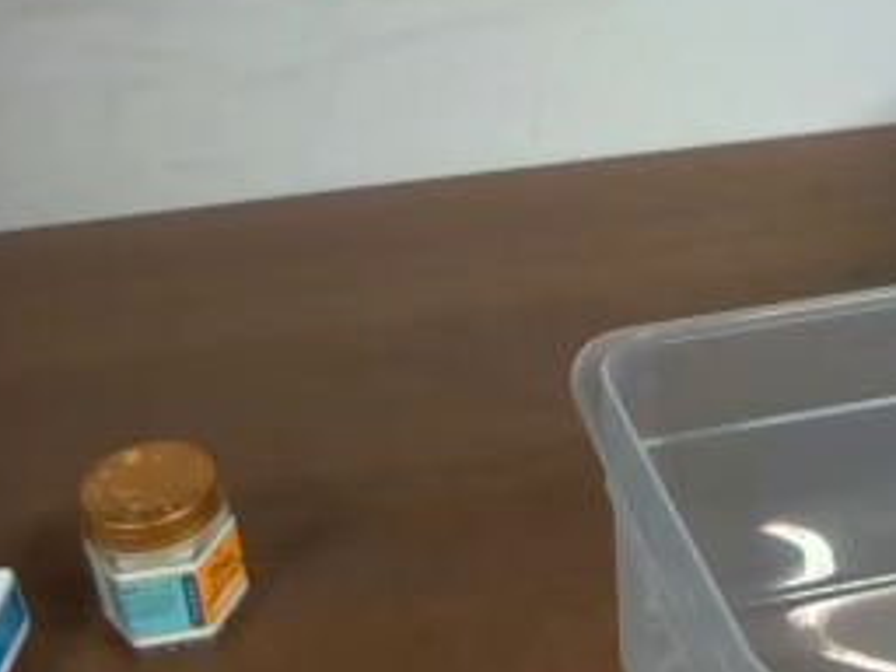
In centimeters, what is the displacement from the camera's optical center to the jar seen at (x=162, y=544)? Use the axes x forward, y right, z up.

(31.8, -8.7, -6.7)

